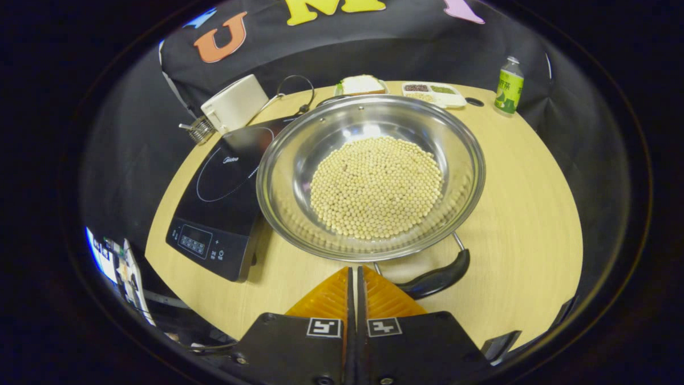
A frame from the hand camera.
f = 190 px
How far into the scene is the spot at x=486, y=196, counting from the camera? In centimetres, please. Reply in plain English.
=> The spot at x=486, y=196 is at a depth of 20.9 cm.
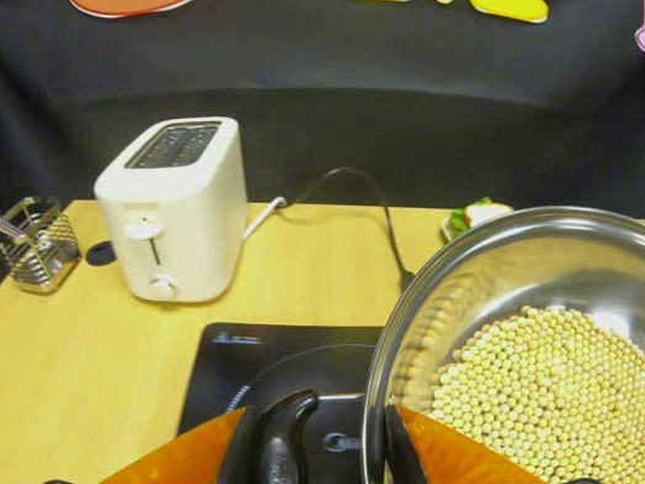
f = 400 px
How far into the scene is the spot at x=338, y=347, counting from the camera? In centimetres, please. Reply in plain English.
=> The spot at x=338, y=347 is at a depth of 32.4 cm.
